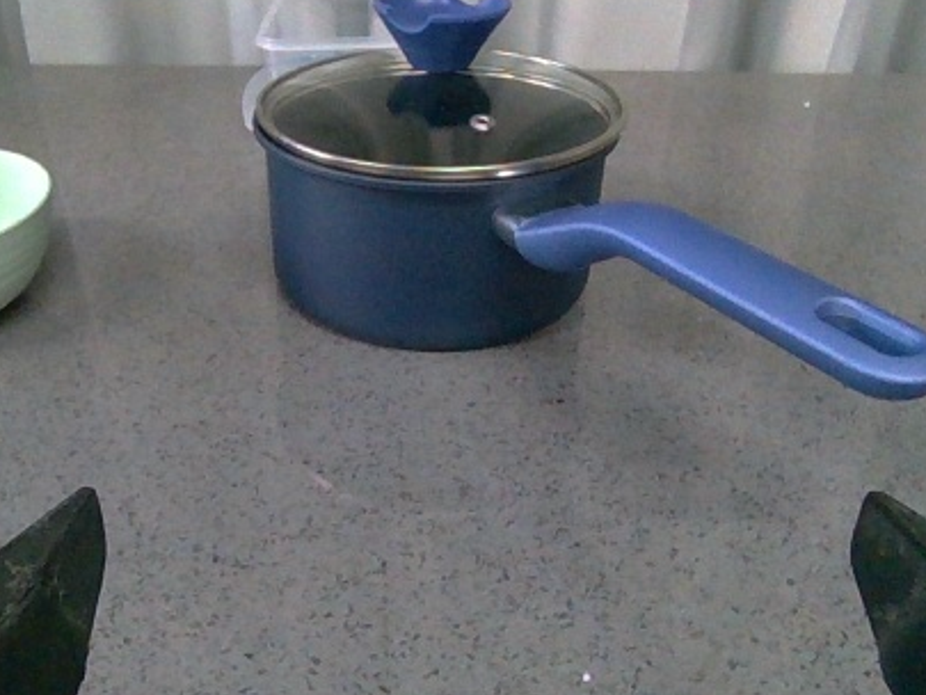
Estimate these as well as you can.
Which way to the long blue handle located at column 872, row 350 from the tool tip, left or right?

right

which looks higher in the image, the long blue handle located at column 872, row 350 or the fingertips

the long blue handle located at column 872, row 350

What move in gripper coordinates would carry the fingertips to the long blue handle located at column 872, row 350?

right by 0.119 m / down by 0.058 m / forward by 0.125 m

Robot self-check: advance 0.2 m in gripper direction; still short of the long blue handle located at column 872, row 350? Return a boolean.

false

